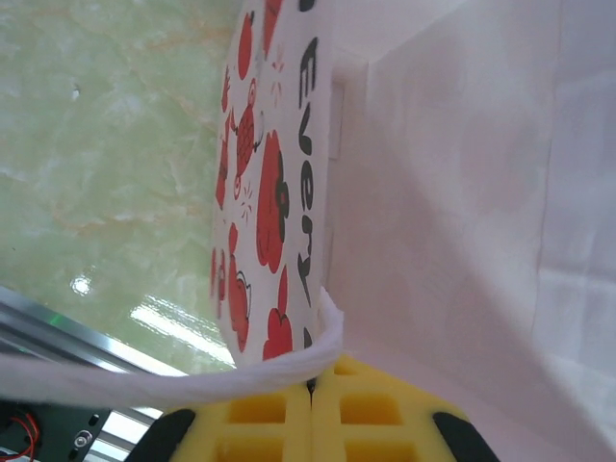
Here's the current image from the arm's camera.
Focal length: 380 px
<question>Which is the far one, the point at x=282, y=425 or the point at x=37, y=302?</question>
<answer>That's the point at x=37, y=302.</answer>
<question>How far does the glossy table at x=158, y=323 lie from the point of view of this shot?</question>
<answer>Maybe 34.8 cm.</answer>
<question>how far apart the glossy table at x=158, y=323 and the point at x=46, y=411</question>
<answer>About 11.8 cm apart.</answer>
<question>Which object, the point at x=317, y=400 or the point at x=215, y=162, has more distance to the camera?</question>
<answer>The point at x=215, y=162 is farther.</answer>
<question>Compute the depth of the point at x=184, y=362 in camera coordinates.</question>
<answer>That's 35.5 cm.</answer>
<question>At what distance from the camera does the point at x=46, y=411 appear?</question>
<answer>I'd say 32.8 cm.</answer>
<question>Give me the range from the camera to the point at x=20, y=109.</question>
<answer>I'd estimate 31.3 cm.</answer>
